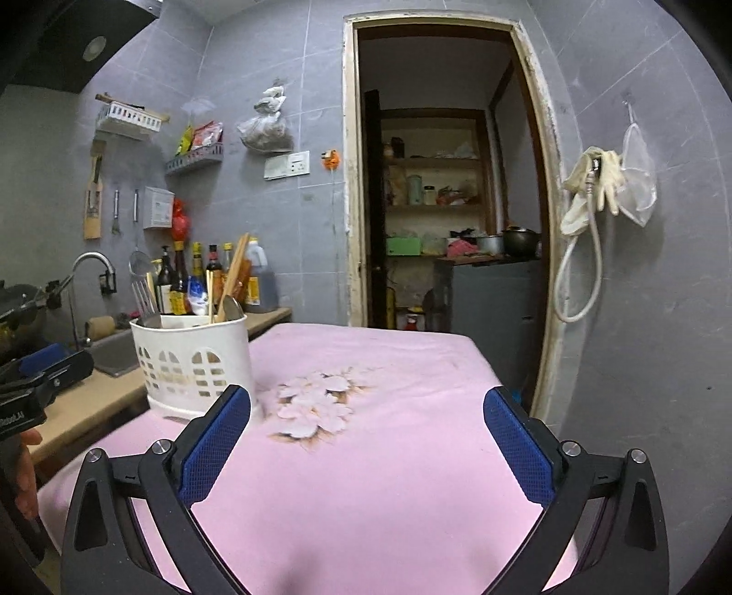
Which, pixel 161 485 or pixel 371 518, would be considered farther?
pixel 371 518

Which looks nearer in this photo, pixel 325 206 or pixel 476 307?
pixel 325 206

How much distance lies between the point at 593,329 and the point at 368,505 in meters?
0.94

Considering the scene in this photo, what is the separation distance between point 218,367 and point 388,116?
2.29 m

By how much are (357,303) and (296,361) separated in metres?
0.48

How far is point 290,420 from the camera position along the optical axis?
305mm

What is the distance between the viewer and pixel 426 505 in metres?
0.18

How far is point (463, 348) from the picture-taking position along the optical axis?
530 millimetres

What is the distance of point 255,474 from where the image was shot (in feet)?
0.70

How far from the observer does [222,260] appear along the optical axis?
38.37 inches

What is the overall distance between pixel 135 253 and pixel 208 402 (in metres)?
0.87

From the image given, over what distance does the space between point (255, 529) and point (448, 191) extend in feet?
7.41

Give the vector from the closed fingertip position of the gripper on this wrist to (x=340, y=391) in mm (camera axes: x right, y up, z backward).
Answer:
(-33, -84, -254)

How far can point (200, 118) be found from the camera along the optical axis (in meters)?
0.90

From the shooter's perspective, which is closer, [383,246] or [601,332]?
[601,332]

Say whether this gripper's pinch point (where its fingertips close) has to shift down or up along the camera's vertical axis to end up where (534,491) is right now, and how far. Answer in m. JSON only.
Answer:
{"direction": "down", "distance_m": 0.020}

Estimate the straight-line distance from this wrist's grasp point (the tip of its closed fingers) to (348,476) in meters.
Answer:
0.15

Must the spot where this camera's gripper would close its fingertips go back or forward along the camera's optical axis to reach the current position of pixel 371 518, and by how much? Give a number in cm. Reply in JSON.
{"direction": "forward", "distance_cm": 4.2}

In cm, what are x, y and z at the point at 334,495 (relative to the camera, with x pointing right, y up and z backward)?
(-2.4, -15.8, -19.6)

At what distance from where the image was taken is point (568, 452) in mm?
58

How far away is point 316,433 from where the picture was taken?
0.937 feet

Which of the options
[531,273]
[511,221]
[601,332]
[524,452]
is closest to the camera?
[524,452]

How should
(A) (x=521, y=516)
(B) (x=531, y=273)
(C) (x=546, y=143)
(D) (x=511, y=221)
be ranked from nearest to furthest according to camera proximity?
(A) (x=521, y=516), (C) (x=546, y=143), (B) (x=531, y=273), (D) (x=511, y=221)

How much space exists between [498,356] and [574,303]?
0.54 meters

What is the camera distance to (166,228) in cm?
89.5

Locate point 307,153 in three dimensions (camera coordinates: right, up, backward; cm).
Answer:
(-19.0, 52.4, -85.3)

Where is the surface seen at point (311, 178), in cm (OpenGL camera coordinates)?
(-17.3, 43.1, -87.4)
